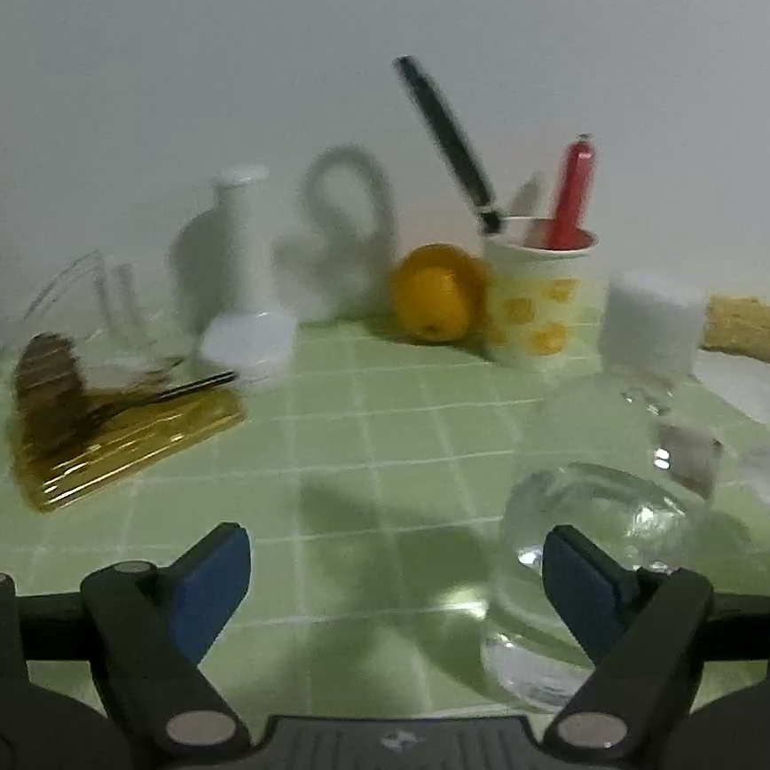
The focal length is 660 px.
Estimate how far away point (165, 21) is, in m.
0.34
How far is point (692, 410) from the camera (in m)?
0.35
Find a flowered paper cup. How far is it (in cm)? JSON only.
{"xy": [538, 293], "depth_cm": 36.6}
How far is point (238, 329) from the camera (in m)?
0.38
